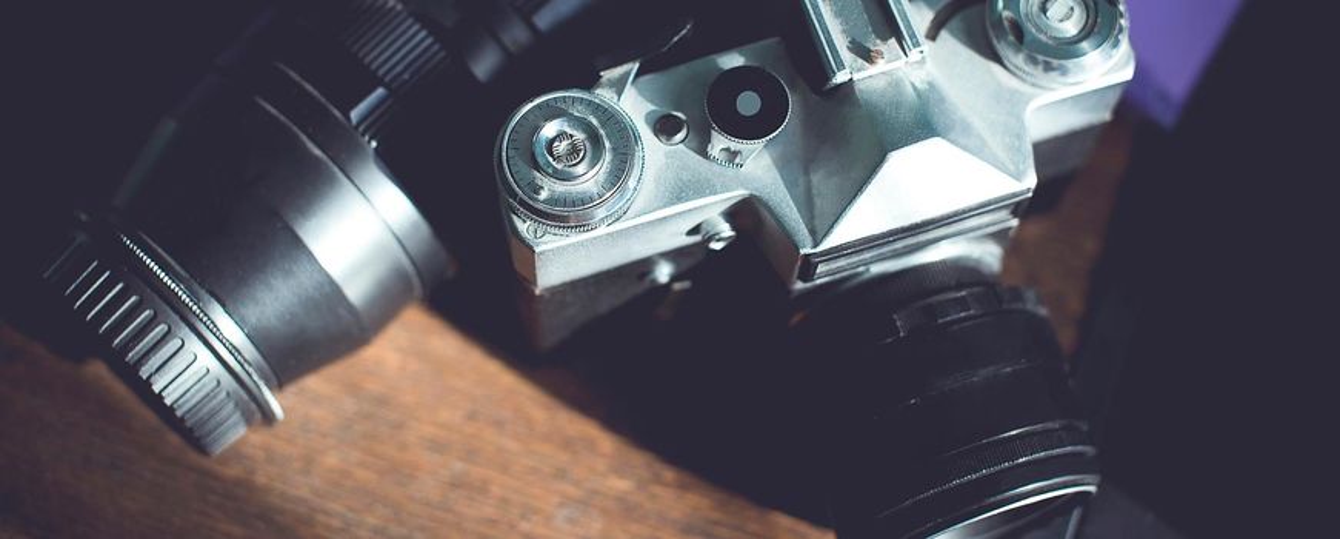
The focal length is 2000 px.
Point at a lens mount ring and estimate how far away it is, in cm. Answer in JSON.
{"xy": [162, 336], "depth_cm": 42.6}
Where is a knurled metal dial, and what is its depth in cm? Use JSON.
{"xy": [570, 160], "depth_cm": 40.7}
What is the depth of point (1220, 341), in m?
0.498
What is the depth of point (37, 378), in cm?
48.6
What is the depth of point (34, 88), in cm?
49.5
